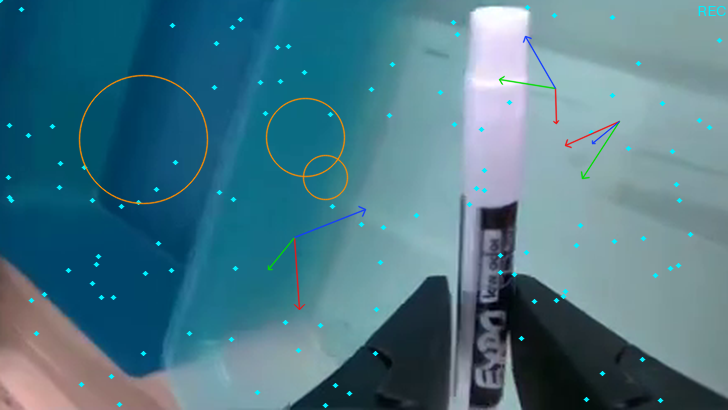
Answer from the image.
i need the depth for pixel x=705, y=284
15.6 cm
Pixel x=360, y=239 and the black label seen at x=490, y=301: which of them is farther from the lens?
Pixel x=360, y=239
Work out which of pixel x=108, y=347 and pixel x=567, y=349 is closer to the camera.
Pixel x=567, y=349
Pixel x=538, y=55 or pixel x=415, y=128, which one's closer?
Pixel x=538, y=55
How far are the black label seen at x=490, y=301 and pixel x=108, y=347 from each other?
18.0 cm
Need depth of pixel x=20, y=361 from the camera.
39.8 cm
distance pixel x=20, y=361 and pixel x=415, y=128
34.1 cm
